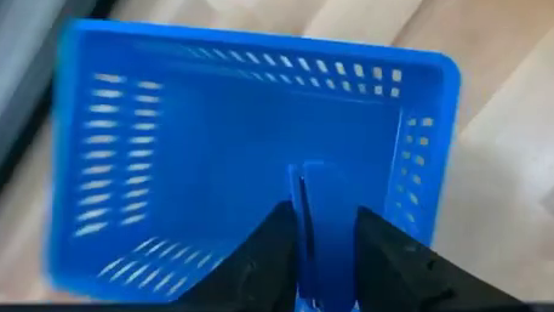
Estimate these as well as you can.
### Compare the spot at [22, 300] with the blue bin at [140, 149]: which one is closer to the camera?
the blue bin at [140, 149]

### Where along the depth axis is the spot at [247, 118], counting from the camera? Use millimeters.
~208 millimeters

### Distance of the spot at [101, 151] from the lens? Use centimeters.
~19.4 centimeters

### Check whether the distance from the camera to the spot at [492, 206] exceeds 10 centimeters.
yep

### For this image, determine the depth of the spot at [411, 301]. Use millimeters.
~62 millimeters

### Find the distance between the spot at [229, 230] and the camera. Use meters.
~0.213 meters

